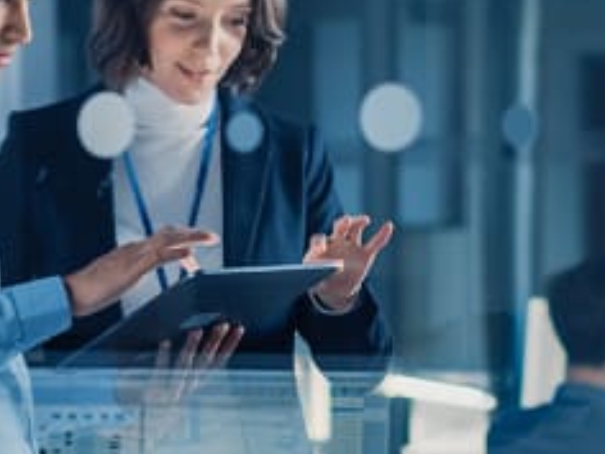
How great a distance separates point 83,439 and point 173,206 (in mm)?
377

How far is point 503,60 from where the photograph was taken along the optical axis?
6.38m

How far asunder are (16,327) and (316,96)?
715 mm

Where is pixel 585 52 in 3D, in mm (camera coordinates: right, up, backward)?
(754, 464, -6285)

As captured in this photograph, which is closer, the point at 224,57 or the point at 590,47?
the point at 224,57

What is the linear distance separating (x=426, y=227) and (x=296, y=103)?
154 cm

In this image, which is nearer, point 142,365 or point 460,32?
point 142,365

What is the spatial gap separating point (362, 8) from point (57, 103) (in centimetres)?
106

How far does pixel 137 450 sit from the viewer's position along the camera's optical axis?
341 cm

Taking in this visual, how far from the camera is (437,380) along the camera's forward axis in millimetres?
4807

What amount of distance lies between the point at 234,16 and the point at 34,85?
13.0 inches

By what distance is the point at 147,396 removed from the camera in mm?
3429

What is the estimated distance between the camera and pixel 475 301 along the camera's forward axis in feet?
17.6

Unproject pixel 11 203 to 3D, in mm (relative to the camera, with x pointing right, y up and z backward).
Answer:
(-437, 35, -3558)

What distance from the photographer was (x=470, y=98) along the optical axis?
6.38 metres

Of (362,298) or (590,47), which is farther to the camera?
(590,47)

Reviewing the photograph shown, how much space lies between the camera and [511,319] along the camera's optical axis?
5411mm

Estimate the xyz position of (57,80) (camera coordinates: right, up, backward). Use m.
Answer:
(-0.38, 0.22, -3.64)

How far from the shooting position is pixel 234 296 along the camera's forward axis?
3465 millimetres

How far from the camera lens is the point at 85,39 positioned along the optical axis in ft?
12.1

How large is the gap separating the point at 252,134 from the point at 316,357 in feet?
1.24
